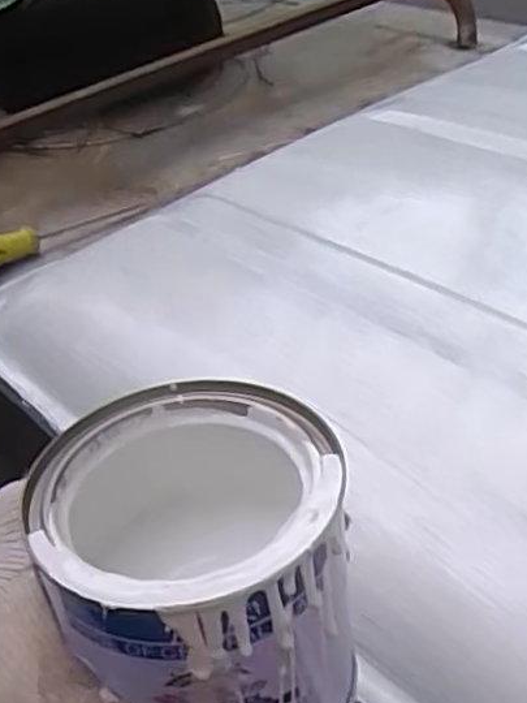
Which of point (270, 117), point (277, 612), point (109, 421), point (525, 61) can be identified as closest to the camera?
point (277, 612)

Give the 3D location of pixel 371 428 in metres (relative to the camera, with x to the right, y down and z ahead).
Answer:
(0.057, 0.041, 0.426)

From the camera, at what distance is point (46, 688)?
215mm

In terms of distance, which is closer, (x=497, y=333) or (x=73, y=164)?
(x=497, y=333)

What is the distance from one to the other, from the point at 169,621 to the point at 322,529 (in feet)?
0.146

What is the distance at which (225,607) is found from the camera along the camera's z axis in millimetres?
193

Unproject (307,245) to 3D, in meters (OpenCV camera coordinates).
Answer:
(0.031, -0.074, 0.567)

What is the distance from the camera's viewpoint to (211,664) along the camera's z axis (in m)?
0.204

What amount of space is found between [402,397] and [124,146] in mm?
575

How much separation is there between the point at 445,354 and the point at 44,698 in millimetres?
306

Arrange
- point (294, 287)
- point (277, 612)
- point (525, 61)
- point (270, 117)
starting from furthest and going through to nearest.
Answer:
1. point (270, 117)
2. point (525, 61)
3. point (294, 287)
4. point (277, 612)

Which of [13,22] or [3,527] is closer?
[3,527]

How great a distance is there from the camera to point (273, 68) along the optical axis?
3.443 feet

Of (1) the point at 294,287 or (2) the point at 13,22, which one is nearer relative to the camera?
(1) the point at 294,287

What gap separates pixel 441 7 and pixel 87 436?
3.557 feet

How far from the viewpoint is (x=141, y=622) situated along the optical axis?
19.6 cm

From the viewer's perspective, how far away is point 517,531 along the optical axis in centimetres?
36.7

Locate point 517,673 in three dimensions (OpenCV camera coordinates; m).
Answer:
(0.105, 0.134, 0.337)

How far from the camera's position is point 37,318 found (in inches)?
24.05

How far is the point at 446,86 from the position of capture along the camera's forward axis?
0.800m

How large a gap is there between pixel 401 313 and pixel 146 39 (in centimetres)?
60.8

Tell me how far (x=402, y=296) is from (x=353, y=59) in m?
0.666

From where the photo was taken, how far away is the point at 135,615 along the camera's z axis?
0.635 feet
